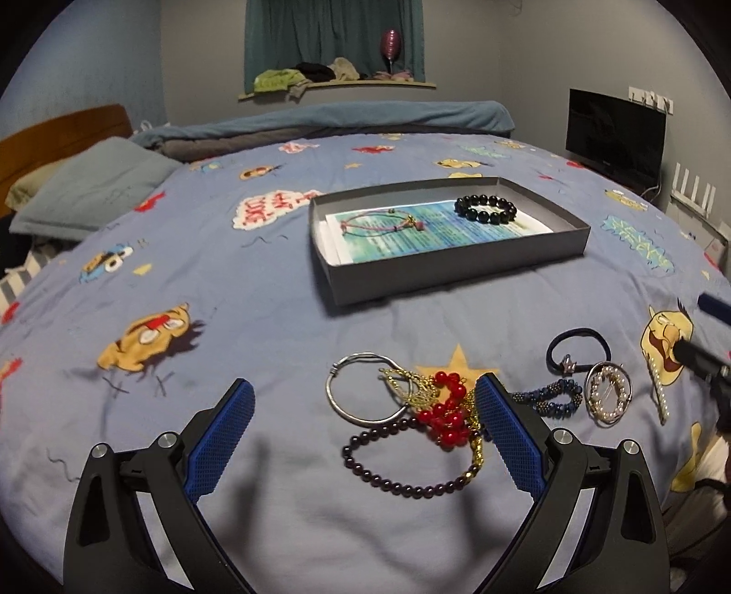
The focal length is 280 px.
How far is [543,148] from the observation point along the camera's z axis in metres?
1.573

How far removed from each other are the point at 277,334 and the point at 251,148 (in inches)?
42.00

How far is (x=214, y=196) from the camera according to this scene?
0.498 metres

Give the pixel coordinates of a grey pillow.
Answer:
(92, 188)

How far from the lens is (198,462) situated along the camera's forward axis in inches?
2.36

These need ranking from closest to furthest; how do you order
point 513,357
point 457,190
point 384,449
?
point 384,449, point 513,357, point 457,190

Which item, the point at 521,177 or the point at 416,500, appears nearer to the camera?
the point at 416,500

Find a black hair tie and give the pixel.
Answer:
(579, 350)

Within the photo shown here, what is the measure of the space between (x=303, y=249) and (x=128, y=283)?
0.245m

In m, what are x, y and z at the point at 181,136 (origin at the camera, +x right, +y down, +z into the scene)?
(-0.811, -0.727, 0.881)

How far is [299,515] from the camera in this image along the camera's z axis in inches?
4.21

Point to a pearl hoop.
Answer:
(610, 399)

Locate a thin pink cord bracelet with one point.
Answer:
[382,225]

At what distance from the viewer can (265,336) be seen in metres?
0.199

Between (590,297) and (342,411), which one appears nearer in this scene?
(342,411)

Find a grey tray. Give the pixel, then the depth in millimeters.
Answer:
(462, 277), 227 millimeters

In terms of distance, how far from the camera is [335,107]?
1.007 meters

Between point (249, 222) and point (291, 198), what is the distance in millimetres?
96

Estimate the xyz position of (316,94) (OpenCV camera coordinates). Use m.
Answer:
(-0.387, -1.649, 1.779)

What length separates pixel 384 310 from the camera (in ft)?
0.699

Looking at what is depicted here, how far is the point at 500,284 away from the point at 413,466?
16.6 cm

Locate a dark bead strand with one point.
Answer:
(418, 492)

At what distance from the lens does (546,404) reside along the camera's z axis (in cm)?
14.0
